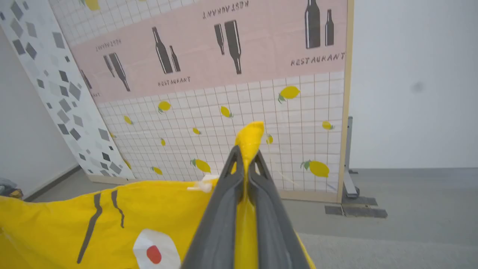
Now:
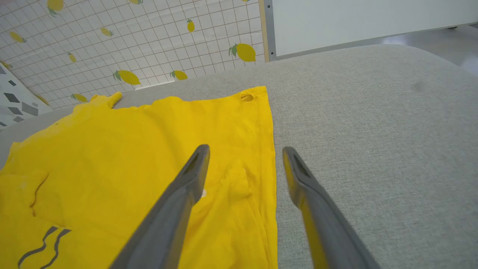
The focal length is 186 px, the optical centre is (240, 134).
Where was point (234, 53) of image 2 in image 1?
[306, 167]
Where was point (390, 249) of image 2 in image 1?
out of view
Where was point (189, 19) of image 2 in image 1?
[269, 134]
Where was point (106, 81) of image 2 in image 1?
[183, 164]
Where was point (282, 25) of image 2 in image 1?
[359, 142]
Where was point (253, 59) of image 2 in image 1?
[325, 176]
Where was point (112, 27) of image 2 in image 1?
[202, 128]
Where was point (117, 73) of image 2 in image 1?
[194, 160]
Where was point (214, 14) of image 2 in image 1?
[294, 134]
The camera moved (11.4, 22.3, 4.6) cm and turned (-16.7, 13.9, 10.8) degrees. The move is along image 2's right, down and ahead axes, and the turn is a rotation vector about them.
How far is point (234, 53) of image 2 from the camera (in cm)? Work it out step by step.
Same point in image 1: (306, 167)
Lens distortion: small
Without the rotation = (306, 167) rotated by (16.7, -13.9, -10.8) degrees = (258, 104)
Disparity in y = 104 - 53 = 51 px
Pixels from centre = 104 - 134 = -30 px
Depth = (focal length * move down - pixels from centre * move ahead) / disparity = (186 * 22.3 - (-30) * 4.6) / 51 = (4147.8 - (-138)) / 51 = 4285.8 / 51 = 84.0 cm
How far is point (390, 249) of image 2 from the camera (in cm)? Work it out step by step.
Same point in image 1: out of view, so can't triangulate
Estimated depth ~ 13.6 cm
